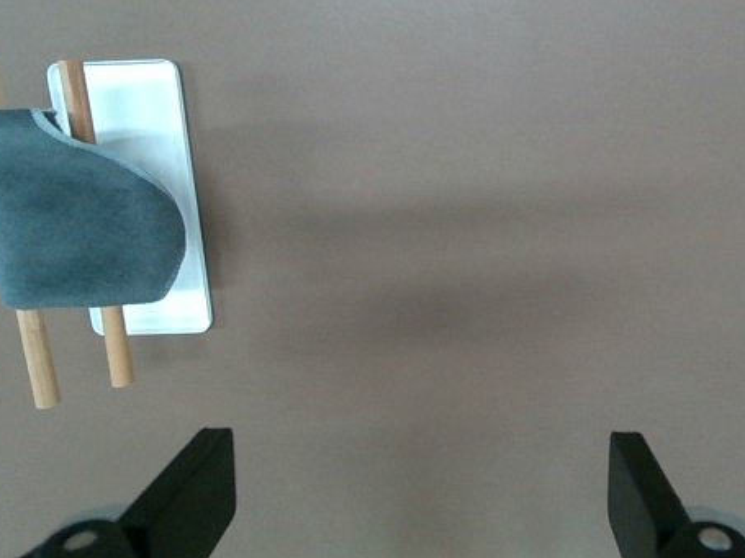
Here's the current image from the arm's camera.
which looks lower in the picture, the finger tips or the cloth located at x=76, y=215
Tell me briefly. In the picture, the finger tips appear lower than the cloth located at x=76, y=215.
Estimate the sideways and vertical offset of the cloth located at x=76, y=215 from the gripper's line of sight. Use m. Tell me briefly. 0.259 m to the left and 0.030 m up.
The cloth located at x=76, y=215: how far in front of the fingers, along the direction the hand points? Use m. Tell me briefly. Estimated 0.273 m.
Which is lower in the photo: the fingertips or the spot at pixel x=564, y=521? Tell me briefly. In the photo, the spot at pixel x=564, y=521 appears lower than the fingertips.
